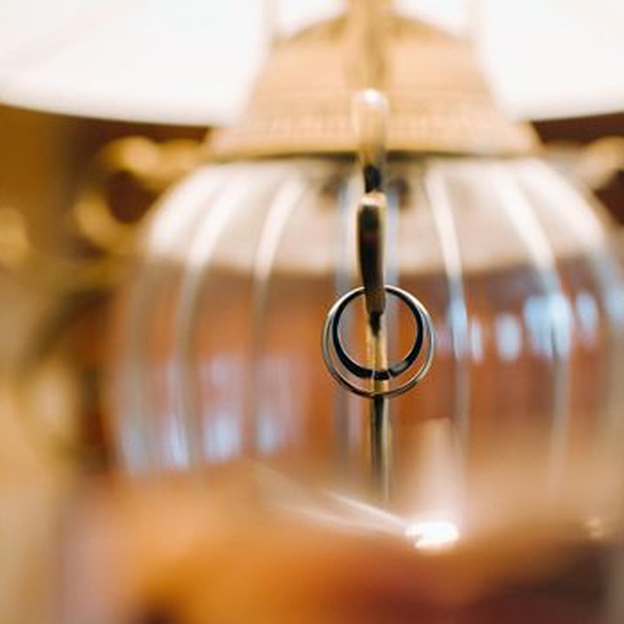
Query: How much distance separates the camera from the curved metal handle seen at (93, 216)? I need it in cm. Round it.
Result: 39 centimeters
